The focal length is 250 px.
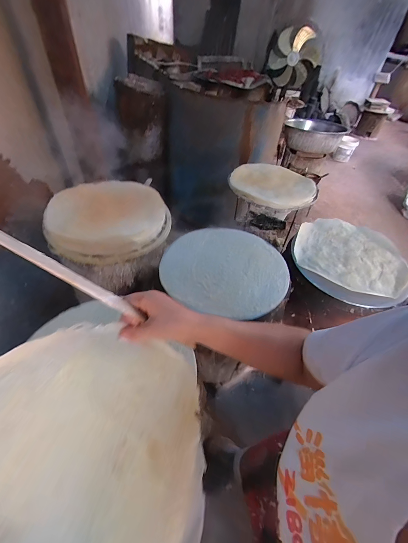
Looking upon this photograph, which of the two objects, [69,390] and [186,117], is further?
[186,117]

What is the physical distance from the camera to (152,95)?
5.826 feet

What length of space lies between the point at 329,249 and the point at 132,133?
5.603 feet

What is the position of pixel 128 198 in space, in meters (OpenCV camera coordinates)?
(-0.273, -0.263, 0.897)

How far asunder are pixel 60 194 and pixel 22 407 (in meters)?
0.770

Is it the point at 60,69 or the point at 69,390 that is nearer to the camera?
the point at 69,390

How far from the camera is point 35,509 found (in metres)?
0.266

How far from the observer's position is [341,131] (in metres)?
2.062

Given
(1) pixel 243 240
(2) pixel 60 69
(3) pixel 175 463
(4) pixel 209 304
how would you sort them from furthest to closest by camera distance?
(2) pixel 60 69 → (1) pixel 243 240 → (4) pixel 209 304 → (3) pixel 175 463

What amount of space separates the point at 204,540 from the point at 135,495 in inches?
40.30

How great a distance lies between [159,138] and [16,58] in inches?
39.92

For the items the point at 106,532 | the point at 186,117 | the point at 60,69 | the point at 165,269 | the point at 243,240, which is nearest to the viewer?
the point at 106,532

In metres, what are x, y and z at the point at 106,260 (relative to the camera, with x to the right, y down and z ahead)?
(-0.294, -0.033, 0.750)

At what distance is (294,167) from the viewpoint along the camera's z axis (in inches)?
91.16

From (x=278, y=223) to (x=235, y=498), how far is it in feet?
4.123

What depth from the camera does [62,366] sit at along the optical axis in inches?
12.26

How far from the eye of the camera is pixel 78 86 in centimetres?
112.0

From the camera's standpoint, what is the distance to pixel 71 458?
303mm

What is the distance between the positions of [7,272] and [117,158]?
541 mm

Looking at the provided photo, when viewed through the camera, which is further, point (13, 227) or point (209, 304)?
point (13, 227)

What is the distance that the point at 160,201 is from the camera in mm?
929

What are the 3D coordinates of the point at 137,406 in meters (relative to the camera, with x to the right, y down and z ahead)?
(-0.098, 0.198, 0.364)

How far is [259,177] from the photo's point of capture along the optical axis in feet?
3.802
